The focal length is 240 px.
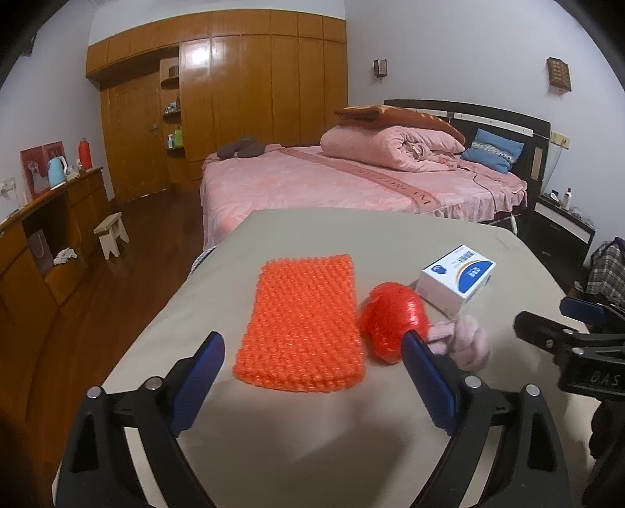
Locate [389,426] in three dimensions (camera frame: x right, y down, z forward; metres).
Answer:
(0.052, 0.108, 0.129)

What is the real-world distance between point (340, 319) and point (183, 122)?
3.077 metres

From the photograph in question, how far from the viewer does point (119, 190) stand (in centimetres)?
251.9

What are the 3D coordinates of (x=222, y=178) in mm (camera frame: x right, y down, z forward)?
(-397, -383, 951)

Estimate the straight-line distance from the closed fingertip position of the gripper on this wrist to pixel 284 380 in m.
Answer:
0.051

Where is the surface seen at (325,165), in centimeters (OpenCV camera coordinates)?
(6.1, -48.4, 108.3)

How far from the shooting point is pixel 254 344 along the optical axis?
17.1cm

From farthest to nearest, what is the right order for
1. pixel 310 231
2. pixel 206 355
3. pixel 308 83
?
1. pixel 308 83
2. pixel 310 231
3. pixel 206 355

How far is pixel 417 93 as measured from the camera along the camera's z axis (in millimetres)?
1832

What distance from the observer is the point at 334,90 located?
2707 millimetres

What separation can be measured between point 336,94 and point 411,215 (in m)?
3.296

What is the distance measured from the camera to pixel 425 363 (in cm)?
8.2

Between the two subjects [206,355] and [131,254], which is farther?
[131,254]

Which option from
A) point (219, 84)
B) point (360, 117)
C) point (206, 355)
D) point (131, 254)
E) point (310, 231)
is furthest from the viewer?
point (219, 84)

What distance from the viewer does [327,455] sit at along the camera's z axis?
11.5 centimetres

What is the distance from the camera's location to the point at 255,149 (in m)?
1.501

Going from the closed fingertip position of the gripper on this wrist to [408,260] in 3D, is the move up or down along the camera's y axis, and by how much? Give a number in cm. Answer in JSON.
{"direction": "up", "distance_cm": 4.1}

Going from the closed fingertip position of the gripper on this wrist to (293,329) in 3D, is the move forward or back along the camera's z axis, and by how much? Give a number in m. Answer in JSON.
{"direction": "forward", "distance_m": 0.055}

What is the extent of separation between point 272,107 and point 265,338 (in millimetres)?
3183

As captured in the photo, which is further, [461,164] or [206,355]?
[461,164]

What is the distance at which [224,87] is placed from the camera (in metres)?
2.152

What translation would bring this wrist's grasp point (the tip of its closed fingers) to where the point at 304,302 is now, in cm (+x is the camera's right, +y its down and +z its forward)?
(-0.7, -0.2, 8.4)

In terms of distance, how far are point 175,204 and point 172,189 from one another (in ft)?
2.183

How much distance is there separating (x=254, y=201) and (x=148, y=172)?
3.119 m

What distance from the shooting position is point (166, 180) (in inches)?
109.63

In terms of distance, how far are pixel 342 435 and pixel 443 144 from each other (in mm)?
1398
